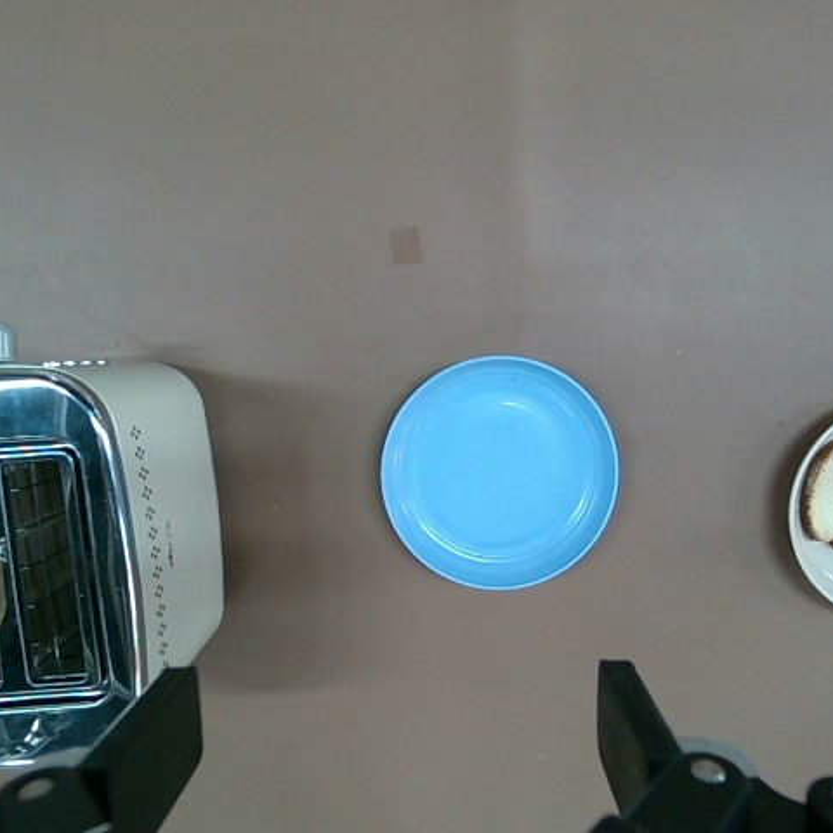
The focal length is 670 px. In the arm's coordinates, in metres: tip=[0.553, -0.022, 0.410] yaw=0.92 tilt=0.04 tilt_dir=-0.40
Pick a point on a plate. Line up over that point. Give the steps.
Plate: pixel (500, 455)
Going straight down, the gripper lands at: (430, 436)
Offset right in the image ≈ 0.060 m
Offset up in the image ≈ -0.017 m
Image right, in the arm's axes = (cos(yaw), sin(yaw)) = (cos(0.92), sin(0.92)) = (0.606, 0.796)
Image up, in the arm's axes = (-sin(yaw), cos(yaw)) = (-0.796, 0.606)
Move = offset right × image right + offset up × image up = 0.060 × (0.606, 0.796) + (-0.017) × (-0.796, 0.606) = (0.050, 0.037) m
Goal = tip + move = (0.553, -0.022) + (0.050, 0.037) = (0.603, 0.015) m
Distance to move = √(0.050² + 0.037²) = 0.062 m
Lined up already (within 0.02 m)? 0.062 ≥ 0.02, so no
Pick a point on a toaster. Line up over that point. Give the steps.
Toaster: pixel (84, 455)
Going straight down, the gripper lands at: (430, 436)
Offset right in the image ≈ -0.201 m
Offset up in the image ≈ 0.020 m, after correcting for the viewing angle (in raw pixels, the point is below the landing spot)
Image right, in the arm's axes = (cos(yaw), sin(yaw)) = (cos(0.92), sin(0.92)) = (0.606, 0.796)
Image up, in the arm's axes = (-sin(yaw), cos(yaw)) = (-0.796, 0.606)
Move = offset right × image right + offset up × image up = -0.201 × (0.606, 0.796) + 0.020 × (-0.796, 0.606) = (-0.138, -0.148) m
Goal = tip + move = (0.553, -0.022) + (-0.138, -0.148) = (0.415, -0.170) m
Distance to move = √((-0.138)² + (-0.148)²) = 0.202 m
Lined up already (within 0.02 m)? 0.202 ≥ 0.02, so no
